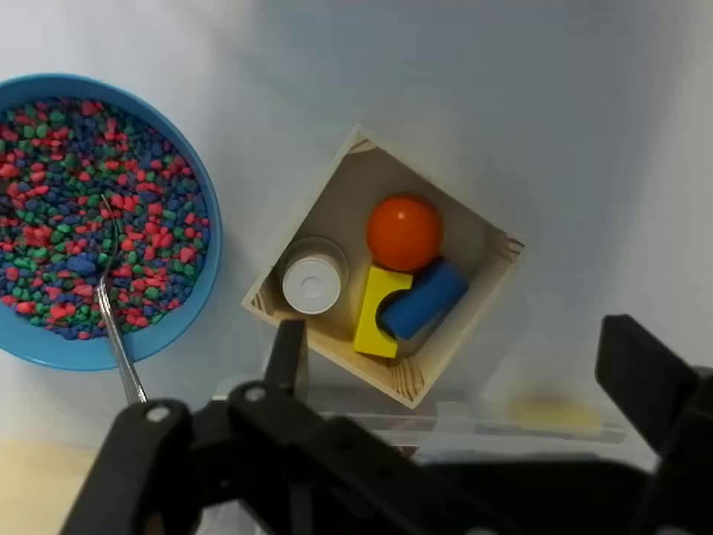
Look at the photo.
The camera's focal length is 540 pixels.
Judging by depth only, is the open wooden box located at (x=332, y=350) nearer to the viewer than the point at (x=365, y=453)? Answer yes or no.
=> No.
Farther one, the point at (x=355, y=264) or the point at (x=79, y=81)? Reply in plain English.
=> My answer is the point at (x=355, y=264).
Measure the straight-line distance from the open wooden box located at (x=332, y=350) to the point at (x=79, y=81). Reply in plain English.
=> About 22.3 centimetres.
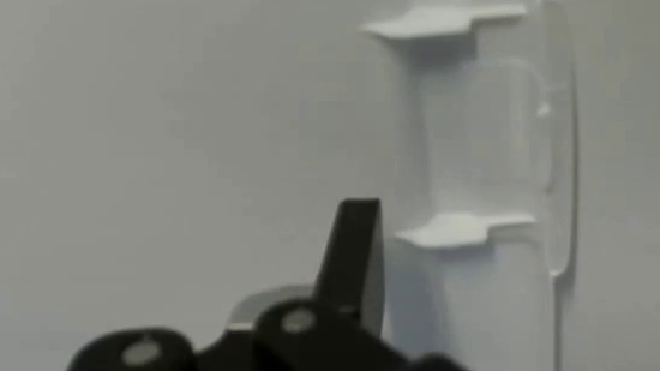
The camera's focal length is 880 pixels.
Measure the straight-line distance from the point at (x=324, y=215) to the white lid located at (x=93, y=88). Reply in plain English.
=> About 5.1 centimetres.
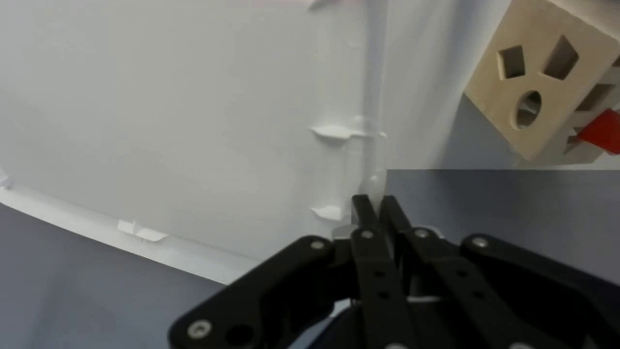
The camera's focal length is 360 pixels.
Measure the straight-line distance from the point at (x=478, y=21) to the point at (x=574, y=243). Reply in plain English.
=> About 38.2 centimetres.
